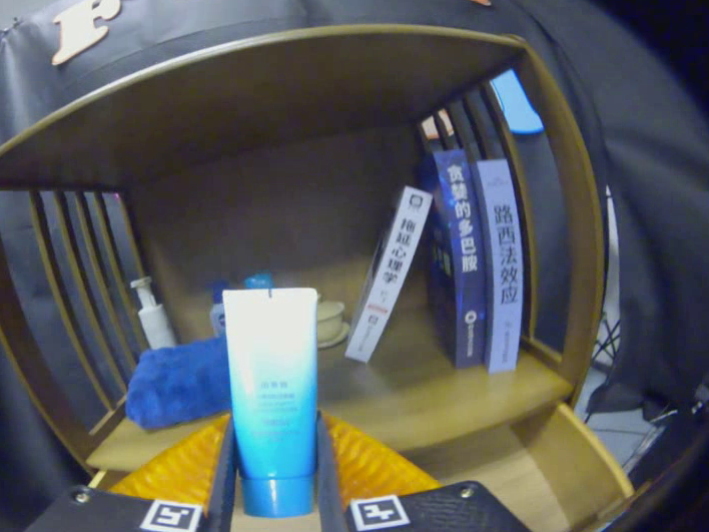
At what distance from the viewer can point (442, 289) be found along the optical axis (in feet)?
1.388

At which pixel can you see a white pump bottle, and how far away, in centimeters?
(153, 316), 42.7 centimeters

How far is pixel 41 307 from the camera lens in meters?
0.427

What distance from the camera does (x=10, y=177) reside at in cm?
19.0

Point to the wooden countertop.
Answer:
[430,400]

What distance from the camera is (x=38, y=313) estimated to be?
42.2cm

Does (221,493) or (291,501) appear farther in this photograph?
(291,501)

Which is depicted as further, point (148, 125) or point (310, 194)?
point (310, 194)

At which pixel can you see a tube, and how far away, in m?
(270, 390), 0.108 m

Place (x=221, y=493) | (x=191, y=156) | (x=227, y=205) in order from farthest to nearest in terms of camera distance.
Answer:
(x=227, y=205) → (x=191, y=156) → (x=221, y=493)

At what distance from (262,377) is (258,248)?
450 millimetres

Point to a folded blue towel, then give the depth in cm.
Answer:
[178,383], 30.3 cm

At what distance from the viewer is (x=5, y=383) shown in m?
0.333

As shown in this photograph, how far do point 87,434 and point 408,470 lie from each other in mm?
367

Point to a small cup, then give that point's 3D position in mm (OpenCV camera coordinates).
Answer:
[329,318], at (-34, 84, 459)

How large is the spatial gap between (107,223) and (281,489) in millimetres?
490

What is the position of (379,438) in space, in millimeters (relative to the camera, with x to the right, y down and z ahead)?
(32, 178, 263)

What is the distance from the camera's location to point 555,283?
2.376ft

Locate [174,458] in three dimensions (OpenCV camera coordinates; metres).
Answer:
(-0.055, 0.072, 0.077)

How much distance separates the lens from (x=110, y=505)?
0.040m

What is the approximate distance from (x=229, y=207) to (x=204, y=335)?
0.879ft

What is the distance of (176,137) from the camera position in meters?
0.328
